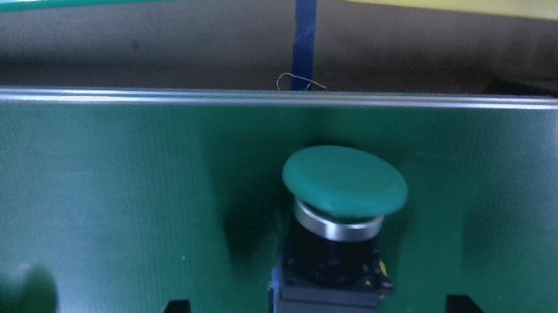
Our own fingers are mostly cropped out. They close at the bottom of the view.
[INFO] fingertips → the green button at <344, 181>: 5 centimetres
